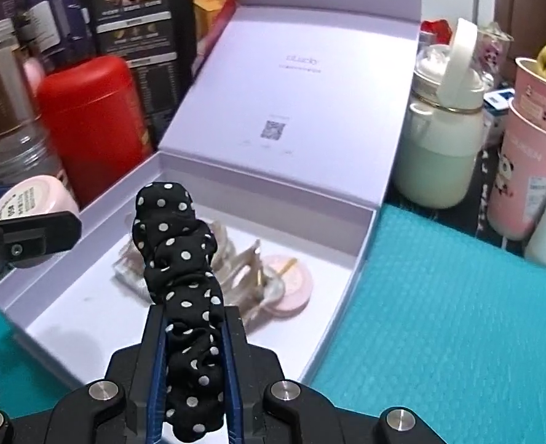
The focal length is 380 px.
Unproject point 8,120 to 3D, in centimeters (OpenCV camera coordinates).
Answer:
(-22.7, -9.1, 26.4)

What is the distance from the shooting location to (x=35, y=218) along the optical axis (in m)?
0.136

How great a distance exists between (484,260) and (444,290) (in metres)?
0.059

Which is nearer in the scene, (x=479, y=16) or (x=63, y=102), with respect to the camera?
(x=63, y=102)

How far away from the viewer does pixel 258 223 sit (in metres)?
0.359

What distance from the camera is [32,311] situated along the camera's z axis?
0.261 m

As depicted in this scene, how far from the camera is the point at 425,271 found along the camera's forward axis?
313mm

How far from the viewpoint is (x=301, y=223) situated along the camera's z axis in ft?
1.100

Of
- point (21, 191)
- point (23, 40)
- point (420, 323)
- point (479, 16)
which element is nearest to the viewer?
point (21, 191)

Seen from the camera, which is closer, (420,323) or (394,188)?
(420,323)

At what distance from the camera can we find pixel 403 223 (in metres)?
0.353

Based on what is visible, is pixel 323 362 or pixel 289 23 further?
pixel 289 23

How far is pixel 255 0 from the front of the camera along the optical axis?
0.406 meters

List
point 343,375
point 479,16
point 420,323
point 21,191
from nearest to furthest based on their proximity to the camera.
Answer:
1. point 21,191
2. point 343,375
3. point 420,323
4. point 479,16

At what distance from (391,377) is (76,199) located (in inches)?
13.32

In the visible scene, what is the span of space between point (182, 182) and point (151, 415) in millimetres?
320

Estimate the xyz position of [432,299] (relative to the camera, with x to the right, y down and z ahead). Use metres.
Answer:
(0.135, 0.063, 0.292)

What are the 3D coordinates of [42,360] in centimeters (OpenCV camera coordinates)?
(-17.1, 10.9, 23.7)

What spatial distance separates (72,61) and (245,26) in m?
0.199

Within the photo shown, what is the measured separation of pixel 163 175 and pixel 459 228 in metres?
0.320

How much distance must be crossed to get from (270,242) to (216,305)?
23.2 cm

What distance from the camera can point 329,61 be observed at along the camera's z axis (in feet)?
1.150

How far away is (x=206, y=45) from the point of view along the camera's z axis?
385 mm
